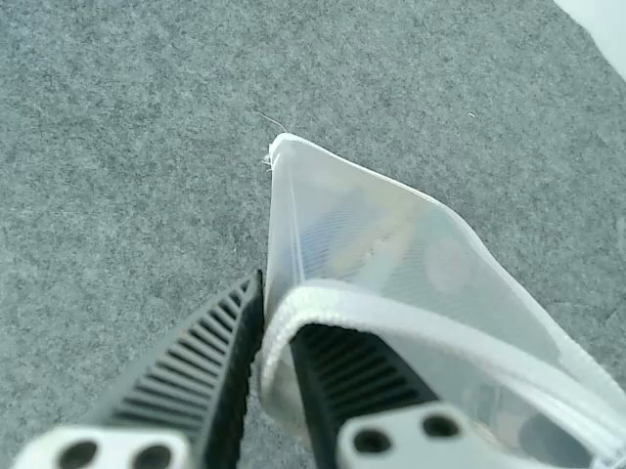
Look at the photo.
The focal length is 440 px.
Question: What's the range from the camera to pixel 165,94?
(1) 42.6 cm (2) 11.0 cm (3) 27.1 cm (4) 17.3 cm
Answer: 3

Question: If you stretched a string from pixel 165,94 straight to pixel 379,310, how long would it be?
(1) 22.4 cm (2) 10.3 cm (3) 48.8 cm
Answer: 1

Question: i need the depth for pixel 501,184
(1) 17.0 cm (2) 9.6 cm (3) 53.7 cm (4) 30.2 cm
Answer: 4

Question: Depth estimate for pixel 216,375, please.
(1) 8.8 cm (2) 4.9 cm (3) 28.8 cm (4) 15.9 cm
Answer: 1

